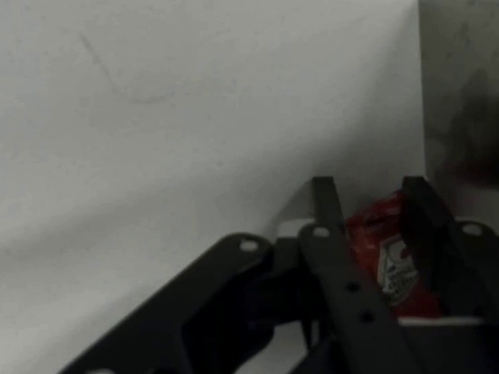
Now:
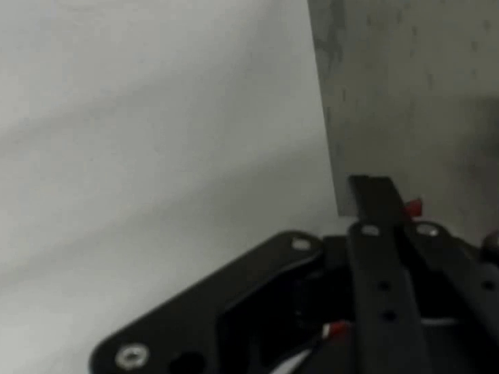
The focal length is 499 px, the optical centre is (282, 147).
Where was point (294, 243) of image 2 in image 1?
on the gripper
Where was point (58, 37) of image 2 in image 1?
[111, 140]
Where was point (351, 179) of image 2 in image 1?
on the gripper
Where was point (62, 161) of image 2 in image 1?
[103, 300]
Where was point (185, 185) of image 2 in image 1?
hidden
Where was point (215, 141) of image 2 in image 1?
hidden
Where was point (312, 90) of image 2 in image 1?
hidden
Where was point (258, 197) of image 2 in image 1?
hidden
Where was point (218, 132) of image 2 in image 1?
hidden
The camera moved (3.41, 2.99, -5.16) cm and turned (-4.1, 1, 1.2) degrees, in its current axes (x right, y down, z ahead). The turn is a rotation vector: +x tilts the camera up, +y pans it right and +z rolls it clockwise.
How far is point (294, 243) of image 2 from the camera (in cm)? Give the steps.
In image 1: it moves with the camera, so can't triangulate
Estimated depth ≈ 11.9 cm
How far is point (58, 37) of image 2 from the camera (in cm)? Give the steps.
In image 1: (111, 140)
Lens distortion: small
With the camera's turn undone = (111, 140) rotated by (4.1, -1, -1.2) degrees = (100, 108)
Disparity in y = 108 - 37 = 71 px
Pixels from centre = 108 - 147 = -39 px
Depth = (focal length × move down - pixels from centre × move ahead) / disparity = (499 × 2.99 - (-39) × (-5.16)) / 71 = (1492.01 - 201.24) / 71 = 1290.77 / 71 = 18.2 cm
